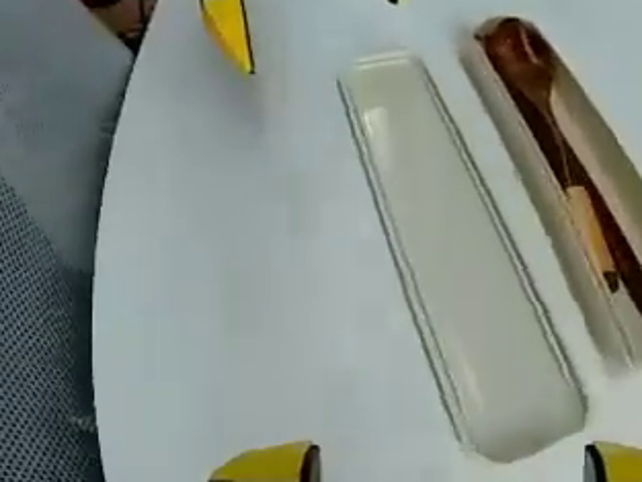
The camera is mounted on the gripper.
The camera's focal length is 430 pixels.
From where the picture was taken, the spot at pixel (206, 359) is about 19.0 centimetres away.
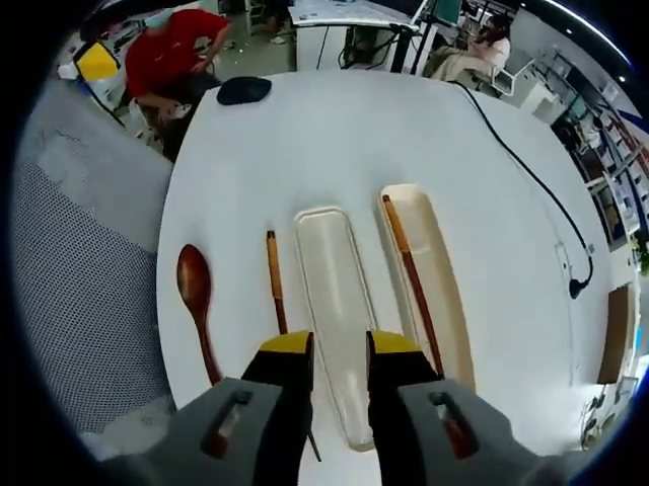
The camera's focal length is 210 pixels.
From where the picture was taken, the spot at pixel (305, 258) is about 19.1 centimetres away.
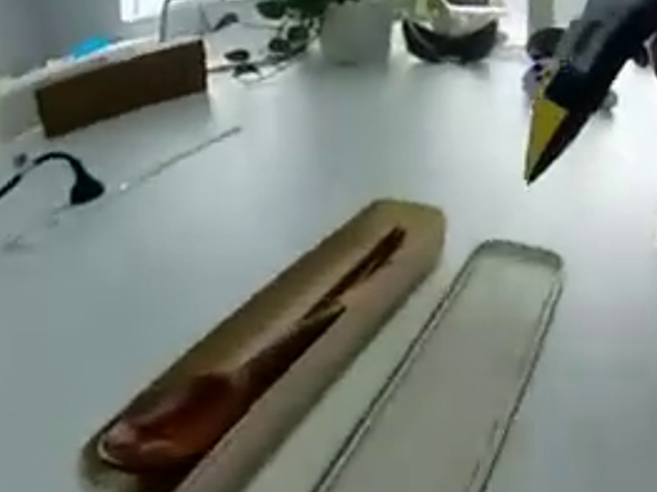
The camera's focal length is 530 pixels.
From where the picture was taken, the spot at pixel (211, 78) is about 90.8 centimetres away.
